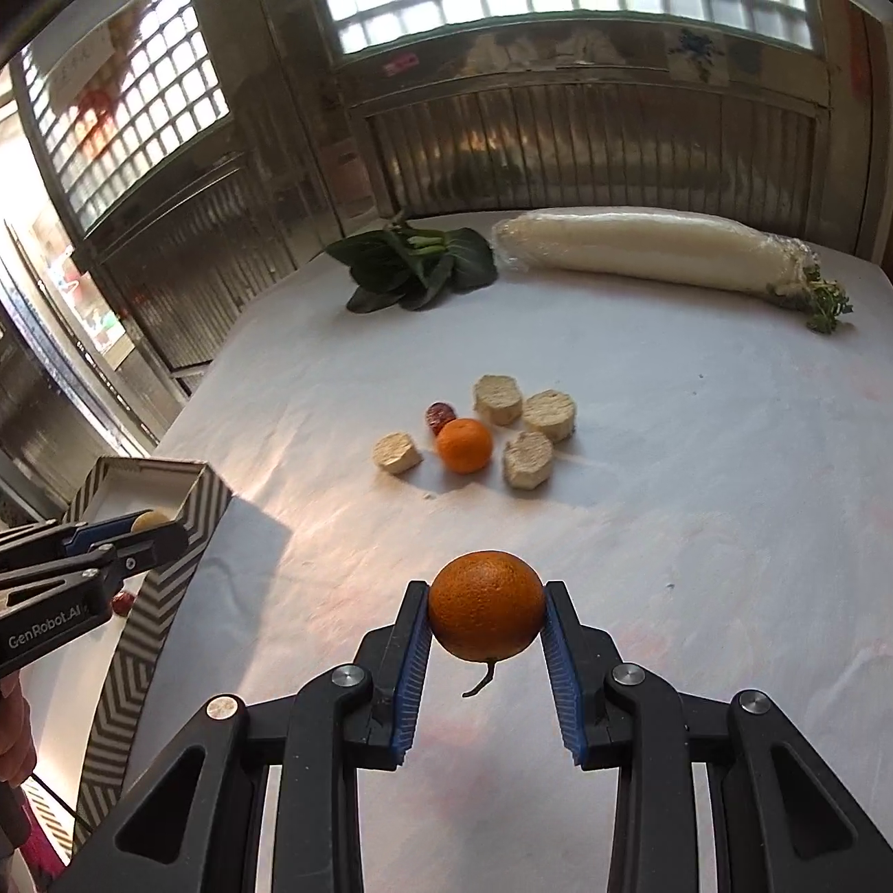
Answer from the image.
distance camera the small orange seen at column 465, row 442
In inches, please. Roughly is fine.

9 inches

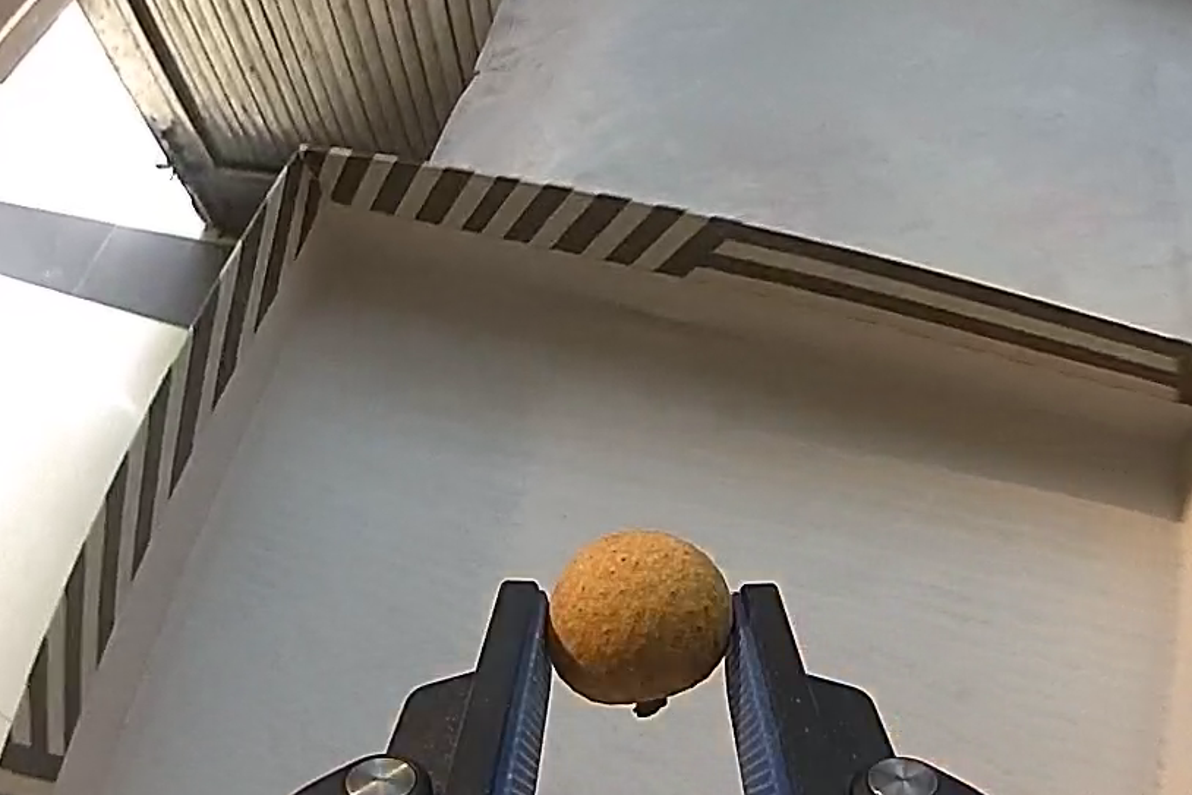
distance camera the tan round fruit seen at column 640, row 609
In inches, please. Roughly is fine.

4 inches

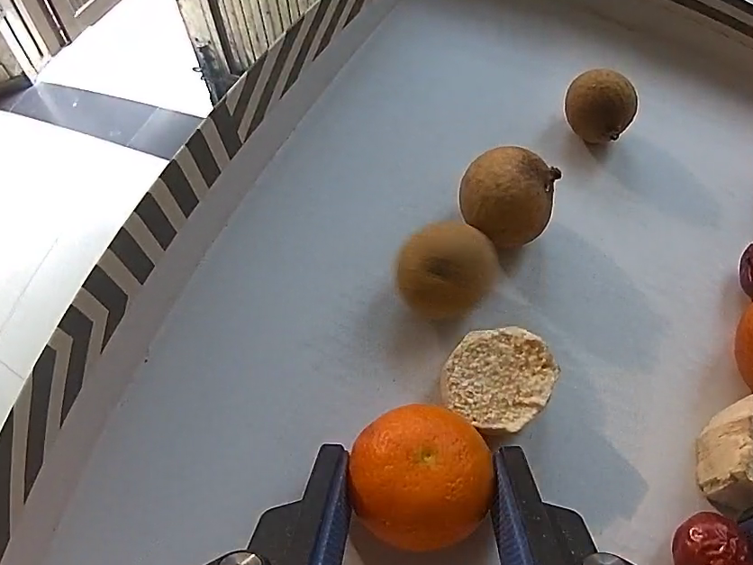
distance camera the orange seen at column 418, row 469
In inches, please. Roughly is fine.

4 inches

